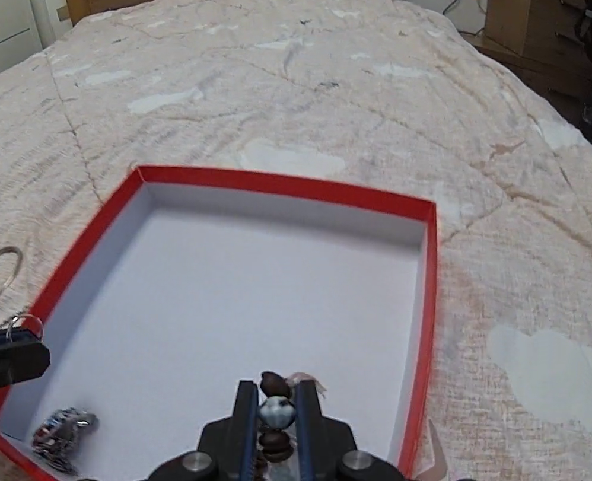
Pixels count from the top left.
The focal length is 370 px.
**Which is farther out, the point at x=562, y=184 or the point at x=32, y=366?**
the point at x=562, y=184

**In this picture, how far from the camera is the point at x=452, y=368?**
16.4 cm

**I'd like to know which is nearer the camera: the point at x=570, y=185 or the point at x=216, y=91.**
the point at x=570, y=185

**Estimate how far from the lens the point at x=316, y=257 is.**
22.6 cm

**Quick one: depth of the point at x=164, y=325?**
19.6 cm

